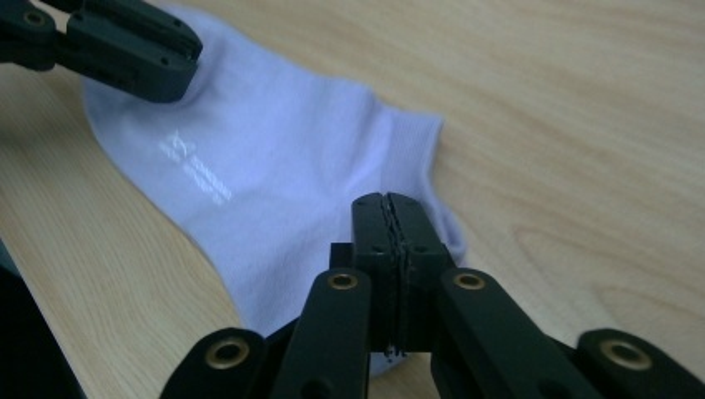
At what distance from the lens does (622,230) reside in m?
0.11

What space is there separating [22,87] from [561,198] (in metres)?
0.26

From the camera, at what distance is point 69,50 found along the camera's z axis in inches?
4.89

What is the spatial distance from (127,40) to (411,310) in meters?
0.14

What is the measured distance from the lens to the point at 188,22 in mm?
172

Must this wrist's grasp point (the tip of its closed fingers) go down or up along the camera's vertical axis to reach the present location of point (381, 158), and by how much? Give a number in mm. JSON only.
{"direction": "up", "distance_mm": 19}

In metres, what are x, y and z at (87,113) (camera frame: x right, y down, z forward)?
(-0.127, -0.041, 0.172)

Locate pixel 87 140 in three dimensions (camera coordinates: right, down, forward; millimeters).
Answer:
(-123, -27, 167)

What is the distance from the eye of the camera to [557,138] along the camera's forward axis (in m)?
0.13

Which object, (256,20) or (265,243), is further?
(256,20)

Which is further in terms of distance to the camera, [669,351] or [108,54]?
[108,54]

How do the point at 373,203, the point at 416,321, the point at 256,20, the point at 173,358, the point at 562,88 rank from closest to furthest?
1. the point at 416,321
2. the point at 373,203
3. the point at 173,358
4. the point at 562,88
5. the point at 256,20

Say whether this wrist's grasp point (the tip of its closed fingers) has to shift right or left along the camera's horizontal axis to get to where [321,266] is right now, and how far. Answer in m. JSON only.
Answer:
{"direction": "left", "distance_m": 0.017}

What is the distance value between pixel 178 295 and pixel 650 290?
0.492ft

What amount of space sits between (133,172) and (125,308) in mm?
59

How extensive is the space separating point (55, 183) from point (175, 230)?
69 mm

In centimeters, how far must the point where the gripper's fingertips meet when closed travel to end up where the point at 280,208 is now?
3.2

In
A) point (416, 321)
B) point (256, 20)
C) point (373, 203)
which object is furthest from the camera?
point (256, 20)

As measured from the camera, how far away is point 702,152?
0.396 feet

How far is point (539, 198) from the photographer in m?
0.12

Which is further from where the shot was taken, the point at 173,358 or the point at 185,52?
the point at 185,52

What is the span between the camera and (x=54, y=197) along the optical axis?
155 mm

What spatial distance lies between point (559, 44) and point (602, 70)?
2.1cm

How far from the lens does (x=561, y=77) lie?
0.14 metres

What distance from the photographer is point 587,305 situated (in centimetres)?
10.6

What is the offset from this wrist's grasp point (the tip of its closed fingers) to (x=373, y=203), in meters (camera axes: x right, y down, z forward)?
(-0.003, -0.005, -0.018)

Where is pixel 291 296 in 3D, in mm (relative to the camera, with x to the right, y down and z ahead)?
(-16, 26, 98)
